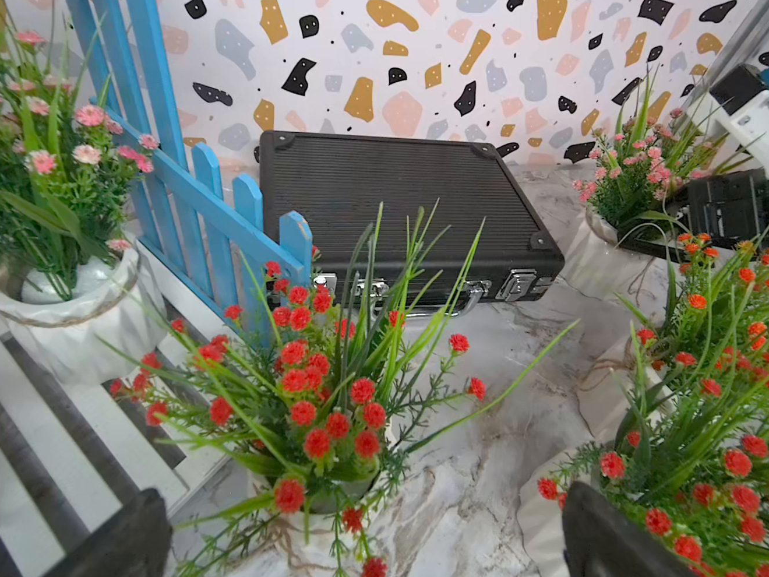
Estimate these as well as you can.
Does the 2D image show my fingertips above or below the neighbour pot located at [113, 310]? below
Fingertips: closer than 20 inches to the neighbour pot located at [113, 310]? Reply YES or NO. YES
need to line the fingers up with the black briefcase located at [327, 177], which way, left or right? left
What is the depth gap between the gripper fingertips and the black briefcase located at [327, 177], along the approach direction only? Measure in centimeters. 33.6 centimeters
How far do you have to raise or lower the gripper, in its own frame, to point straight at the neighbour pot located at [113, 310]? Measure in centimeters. 3.8 centimeters down
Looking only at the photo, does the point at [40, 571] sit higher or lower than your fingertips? lower
